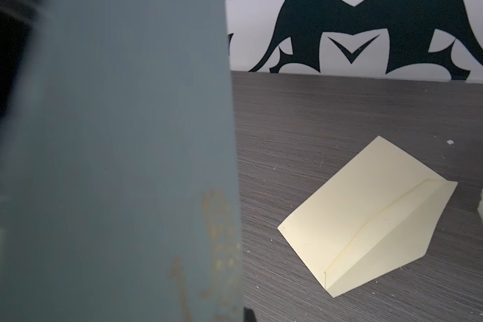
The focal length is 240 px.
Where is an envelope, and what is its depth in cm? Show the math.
Position in the image: (361, 228)
Edge pixels: (312, 273), (430, 169)
Span in the image = √((430 - 312)² + (273 - 169)²) = 157 px
Real span ≈ 21.7 cm
Distance from the camera = focal length · real span / span in the image = 240 · 21.7 / 157 = 33.2 cm
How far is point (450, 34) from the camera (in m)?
0.351
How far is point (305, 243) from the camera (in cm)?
35.7
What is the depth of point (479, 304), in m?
0.262
